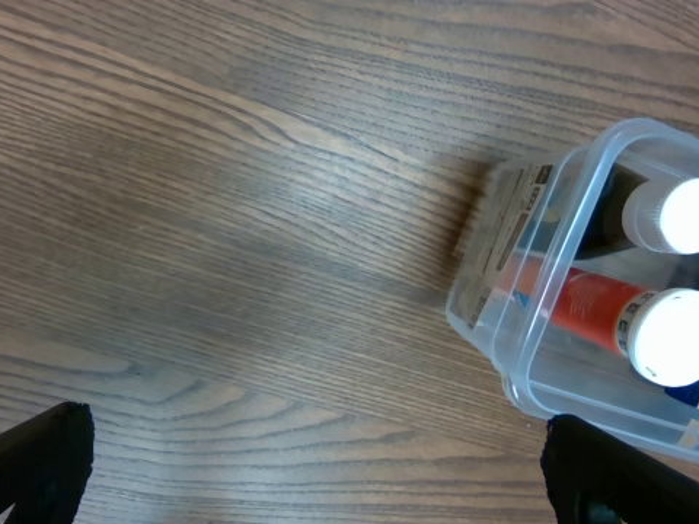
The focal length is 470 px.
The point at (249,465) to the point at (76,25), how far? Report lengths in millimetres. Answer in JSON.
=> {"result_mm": 264}
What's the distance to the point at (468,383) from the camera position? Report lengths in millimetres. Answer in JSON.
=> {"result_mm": 312}
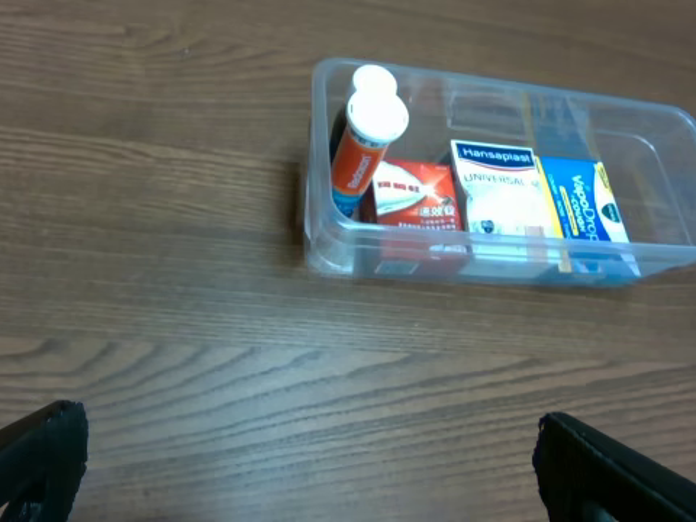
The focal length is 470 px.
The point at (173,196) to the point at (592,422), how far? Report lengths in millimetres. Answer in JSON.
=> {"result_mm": 369}
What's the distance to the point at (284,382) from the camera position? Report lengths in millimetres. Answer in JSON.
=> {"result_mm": 322}
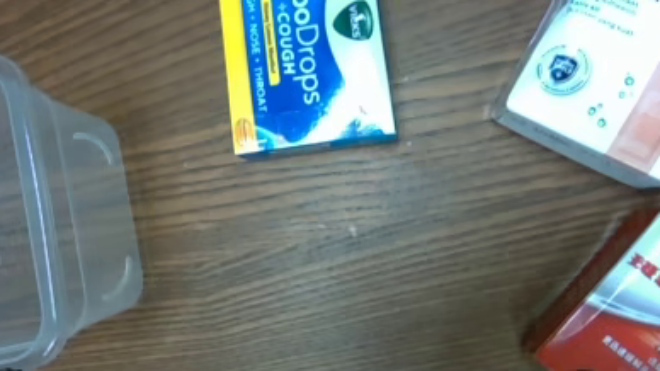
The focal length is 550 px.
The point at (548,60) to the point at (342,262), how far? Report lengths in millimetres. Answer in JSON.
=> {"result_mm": 136}
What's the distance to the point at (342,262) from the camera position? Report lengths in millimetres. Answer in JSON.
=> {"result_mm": 291}
